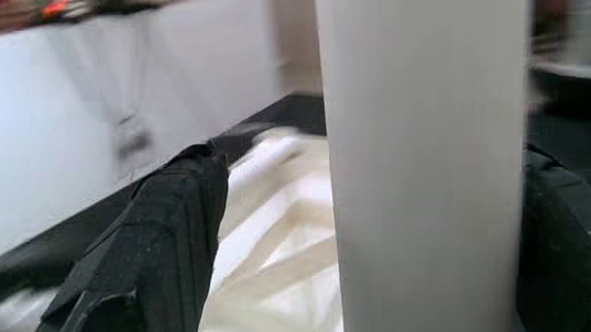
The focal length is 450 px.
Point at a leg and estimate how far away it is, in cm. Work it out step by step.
Location: (420, 120)
Endpoints: (327, 118), (524, 118)
Size in pixels = 524 - 327 = 197 px
True size ≈ 3.1 cm
Distance = focal length × true size / size in pixels = 450 × 3.1 / 197 = 7.1 cm
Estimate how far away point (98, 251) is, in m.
0.064
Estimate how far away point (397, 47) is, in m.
0.064
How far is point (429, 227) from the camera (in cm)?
7.0
